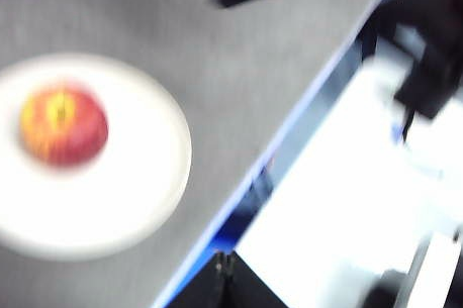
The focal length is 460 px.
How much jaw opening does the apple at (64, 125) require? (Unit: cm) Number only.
7
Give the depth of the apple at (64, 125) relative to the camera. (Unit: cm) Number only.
41
